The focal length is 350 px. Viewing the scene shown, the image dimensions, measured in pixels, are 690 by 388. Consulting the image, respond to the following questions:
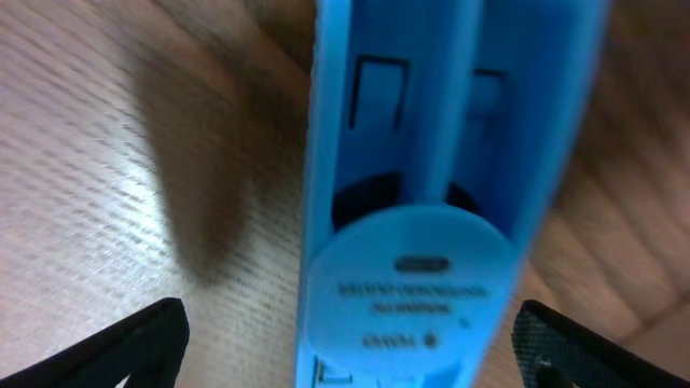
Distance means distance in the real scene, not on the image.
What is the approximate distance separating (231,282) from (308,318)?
1.50 inches

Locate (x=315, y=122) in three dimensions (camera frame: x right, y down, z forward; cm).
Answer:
(-0.6, -1.4, 6.8)

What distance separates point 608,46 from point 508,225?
5.4 centimetres

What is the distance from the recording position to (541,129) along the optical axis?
76 mm

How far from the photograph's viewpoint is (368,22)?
0.248ft

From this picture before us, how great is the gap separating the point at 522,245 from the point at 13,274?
0.458 feet

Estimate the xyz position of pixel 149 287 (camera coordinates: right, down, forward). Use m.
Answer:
(-0.061, 0.029, 0.107)

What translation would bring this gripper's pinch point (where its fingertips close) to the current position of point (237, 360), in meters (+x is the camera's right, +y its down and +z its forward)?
(-0.039, 0.026, 0.030)

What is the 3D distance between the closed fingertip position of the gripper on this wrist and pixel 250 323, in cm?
4.1

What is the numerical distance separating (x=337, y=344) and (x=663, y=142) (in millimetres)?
110

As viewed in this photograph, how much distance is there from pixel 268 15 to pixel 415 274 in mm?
67

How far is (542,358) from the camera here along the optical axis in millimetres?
83

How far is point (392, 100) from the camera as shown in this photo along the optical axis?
0.082 m

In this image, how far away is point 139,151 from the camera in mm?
88

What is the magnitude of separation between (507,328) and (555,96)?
9.3 cm

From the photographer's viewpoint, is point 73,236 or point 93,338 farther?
point 73,236

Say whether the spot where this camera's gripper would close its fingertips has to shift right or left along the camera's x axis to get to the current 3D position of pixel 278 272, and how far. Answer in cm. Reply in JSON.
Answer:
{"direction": "left", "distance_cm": 2.1}

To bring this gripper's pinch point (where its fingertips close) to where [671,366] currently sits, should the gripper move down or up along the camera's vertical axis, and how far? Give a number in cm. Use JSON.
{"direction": "down", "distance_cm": 2.9}

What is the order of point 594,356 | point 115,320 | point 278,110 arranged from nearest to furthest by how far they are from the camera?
point 594,356
point 278,110
point 115,320

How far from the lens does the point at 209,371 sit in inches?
4.99

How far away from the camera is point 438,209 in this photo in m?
0.074

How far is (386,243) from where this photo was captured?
0.076 meters

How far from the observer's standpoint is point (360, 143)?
0.279ft

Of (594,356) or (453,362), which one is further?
(453,362)

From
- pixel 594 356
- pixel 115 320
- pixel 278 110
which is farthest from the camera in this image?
pixel 115 320

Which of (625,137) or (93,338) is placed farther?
(625,137)

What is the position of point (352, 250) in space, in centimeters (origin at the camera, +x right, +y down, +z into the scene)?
(0.1, 1.2, 7.6)
